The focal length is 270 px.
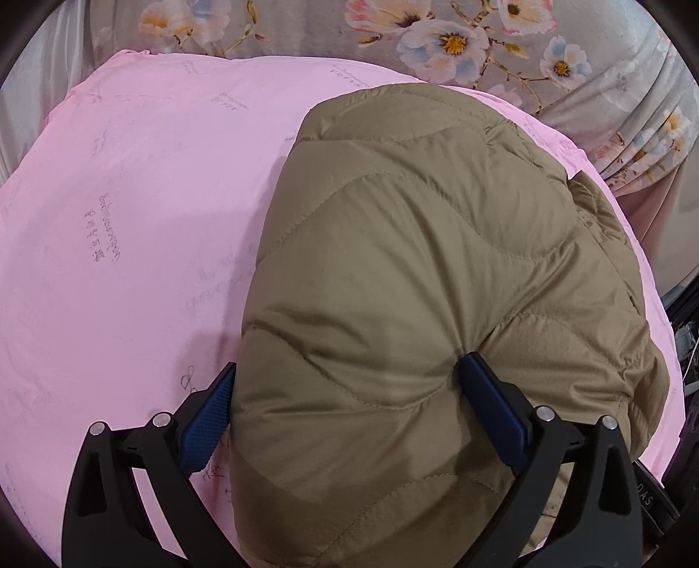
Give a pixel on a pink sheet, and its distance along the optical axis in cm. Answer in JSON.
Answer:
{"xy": [130, 218], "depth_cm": 17.7}

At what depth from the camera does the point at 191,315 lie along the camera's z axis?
15.3 cm

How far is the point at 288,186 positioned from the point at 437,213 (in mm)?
74

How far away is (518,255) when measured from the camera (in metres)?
0.104

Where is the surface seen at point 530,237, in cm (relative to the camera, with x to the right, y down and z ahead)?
(8.6, -2.2, 10.5)

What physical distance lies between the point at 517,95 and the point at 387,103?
667 mm

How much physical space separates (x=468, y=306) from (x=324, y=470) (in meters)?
0.081

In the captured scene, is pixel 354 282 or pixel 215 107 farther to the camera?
pixel 215 107

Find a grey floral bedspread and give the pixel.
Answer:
(459, 39)

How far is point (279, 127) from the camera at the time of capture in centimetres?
29.6

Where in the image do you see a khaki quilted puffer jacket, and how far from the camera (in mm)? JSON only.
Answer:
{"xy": [415, 271], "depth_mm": 98}

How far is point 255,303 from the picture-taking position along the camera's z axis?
0.336 feet

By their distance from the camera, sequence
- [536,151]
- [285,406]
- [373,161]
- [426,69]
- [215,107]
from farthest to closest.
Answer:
[426,69], [215,107], [536,151], [373,161], [285,406]

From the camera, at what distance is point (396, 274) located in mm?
96

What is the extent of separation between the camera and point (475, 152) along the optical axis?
117mm

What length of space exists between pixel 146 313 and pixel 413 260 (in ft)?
0.563

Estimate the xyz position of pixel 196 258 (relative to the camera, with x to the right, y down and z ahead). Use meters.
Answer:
(-0.111, -0.019, 0.173)

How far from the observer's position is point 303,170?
128mm

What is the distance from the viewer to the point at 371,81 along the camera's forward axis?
416 mm
